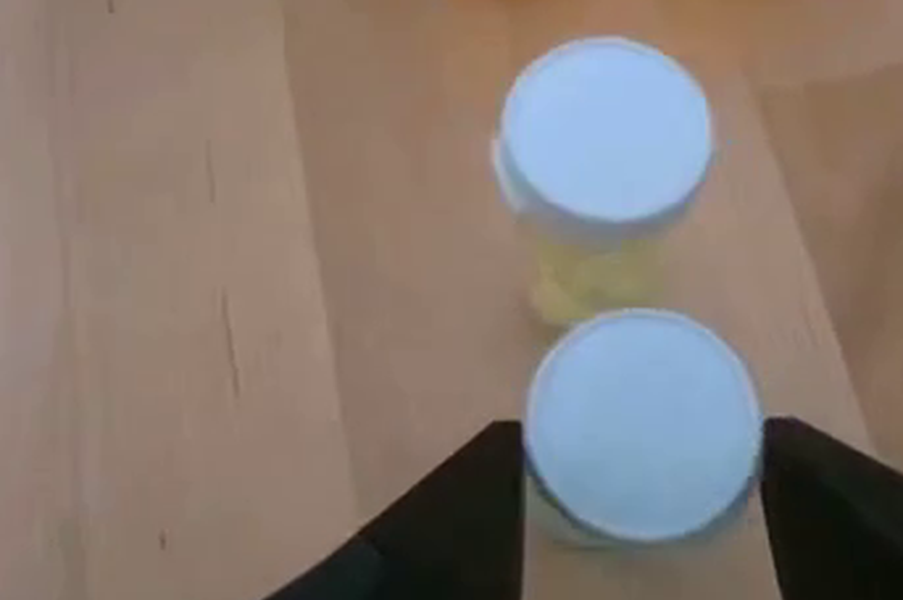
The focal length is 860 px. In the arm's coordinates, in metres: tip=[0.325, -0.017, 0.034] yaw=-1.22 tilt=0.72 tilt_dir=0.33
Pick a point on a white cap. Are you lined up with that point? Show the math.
White cap: pixel (606, 138)
Going straight down, the gripper lands at: (664, 463)
Error right in the picture: about -0.008 m
Error up in the picture: about 0.035 m
Picture right, in the arm's axes = (cos(yaw), sin(yaw)) = (cos(-1.22), sin(-1.22)) = (0.344, -0.939)
Picture up, in the arm's axes = (-sin(yaw), cos(yaw)) = (0.939, 0.344)
Move = error right * picture right + error up * picture up = -0.008 * (0.344, -0.939) + 0.035 * (0.939, 0.344) = (0.030, 0.020) m
Goal = tip + move = (0.325, -0.017) + (0.030, 0.020) = (0.355, 0.003) m
Length of the move = sqrt(0.030^2 + 0.020^2) = 0.036 m
Lined up (within 0.02 m)? 0.036 >= 0.02, so no
